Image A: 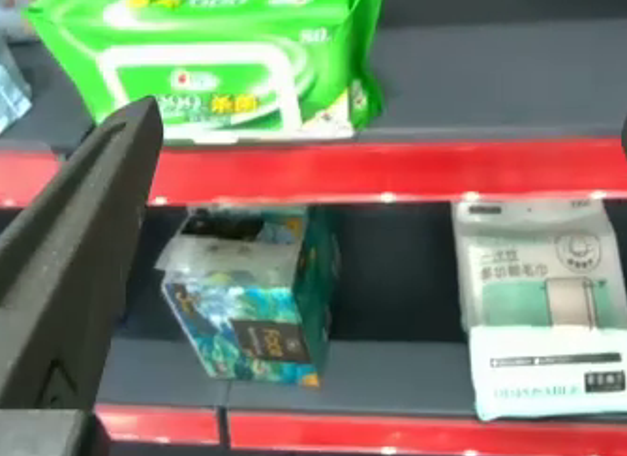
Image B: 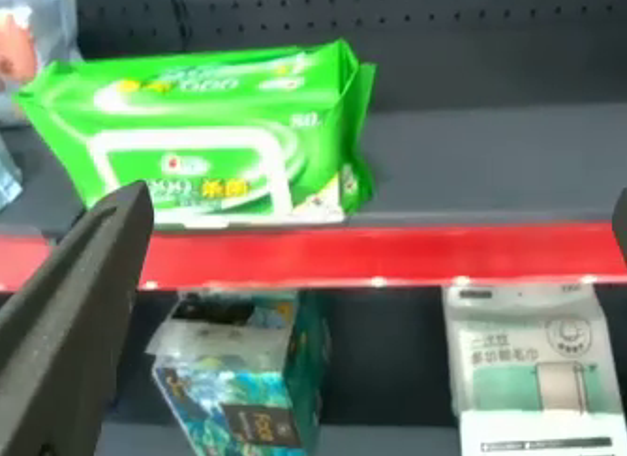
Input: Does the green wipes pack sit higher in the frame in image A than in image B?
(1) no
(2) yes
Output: 2
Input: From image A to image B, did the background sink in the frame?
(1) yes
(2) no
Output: 1
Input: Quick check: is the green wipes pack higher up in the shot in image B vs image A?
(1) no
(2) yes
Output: 1
